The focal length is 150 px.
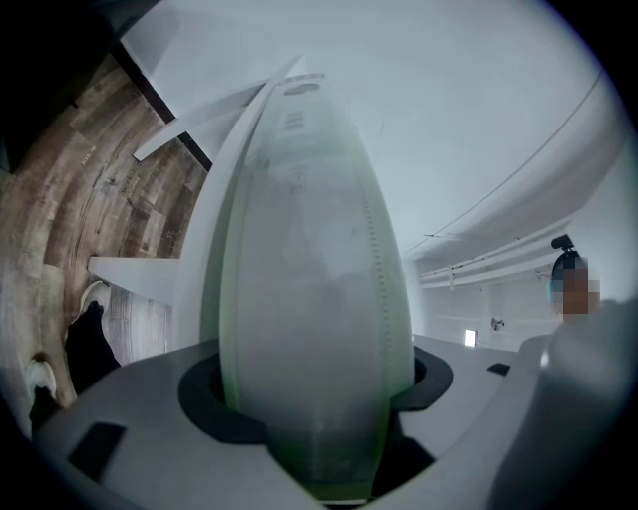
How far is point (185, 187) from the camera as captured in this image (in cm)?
67.2

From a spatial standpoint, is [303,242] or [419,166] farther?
[419,166]

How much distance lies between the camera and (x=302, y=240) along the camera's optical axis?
3.48 inches

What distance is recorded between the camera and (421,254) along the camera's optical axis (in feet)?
7.399

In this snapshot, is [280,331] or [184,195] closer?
[280,331]

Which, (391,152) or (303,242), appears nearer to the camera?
(303,242)

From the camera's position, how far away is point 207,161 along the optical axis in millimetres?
740

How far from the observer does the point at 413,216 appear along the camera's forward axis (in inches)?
48.72

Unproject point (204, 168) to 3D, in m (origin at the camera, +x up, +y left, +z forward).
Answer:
(0.584, 0.768, 0.786)

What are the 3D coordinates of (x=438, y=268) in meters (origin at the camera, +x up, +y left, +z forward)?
(-0.251, -2.257, 2.413)

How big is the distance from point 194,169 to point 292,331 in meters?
1.142

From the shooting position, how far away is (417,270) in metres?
2.505

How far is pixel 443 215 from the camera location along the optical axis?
115.4cm

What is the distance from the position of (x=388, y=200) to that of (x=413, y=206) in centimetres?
24.8

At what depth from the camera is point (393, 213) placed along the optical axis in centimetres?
123.7

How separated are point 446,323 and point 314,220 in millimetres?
3421

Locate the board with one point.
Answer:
(309, 298)

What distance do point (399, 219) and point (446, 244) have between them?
114.9 cm
